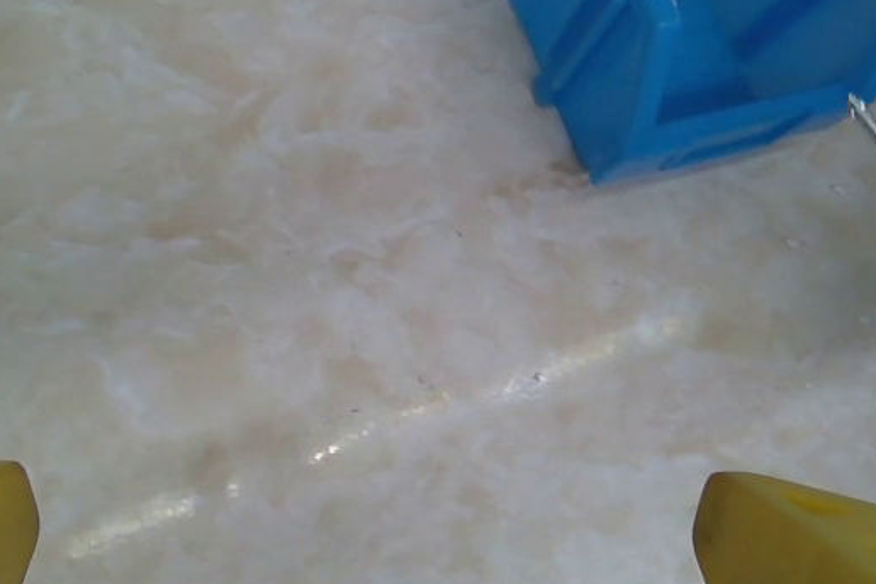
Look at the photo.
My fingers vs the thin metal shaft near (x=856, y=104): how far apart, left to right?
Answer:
25.5 centimetres right.
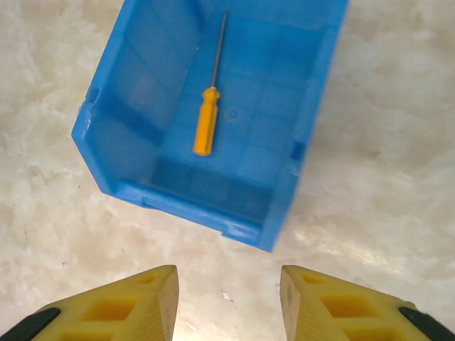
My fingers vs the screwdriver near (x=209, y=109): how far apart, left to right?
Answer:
1.8 centimetres left.
